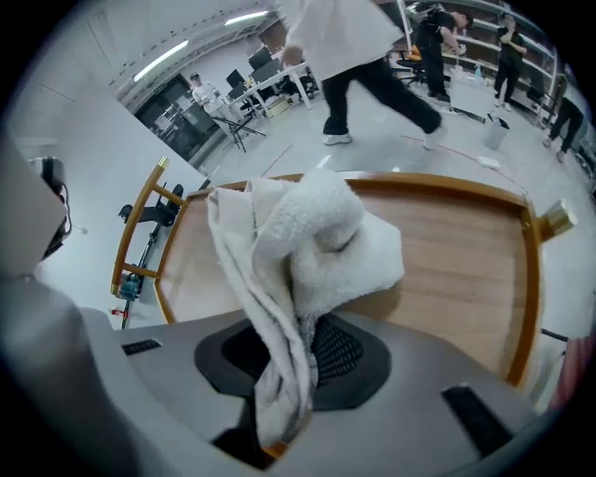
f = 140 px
Find how much deeper the spot at <364, 153> is than the spot at <173, 248> in this image. In millimeters, please. Roughly is fine.
700
If I'm looking through this camera, how far away is the spot at <326, 159>, in millimeters? Roughly is fine.
1149
Of the spot at <190, 134> and the spot at <200, 169>, which sits deeper in the scene?
spot at <190, 134>
Looking at this photo, what's the depth of the spot at <177, 234>, in millimeters? Roughly is fine.
315
Judging from the image, how far is the spot at <190, 134> from the spot at <326, 159>, in millimeters? Roughly is fine.
4606
the depth at the spot at <188, 156>, in millimeters? Roughly is fine.
3245
What's the 3D distance the spot at <188, 156> to the spot at <173, 248>, in millimeters? Roughly is fine.
4814
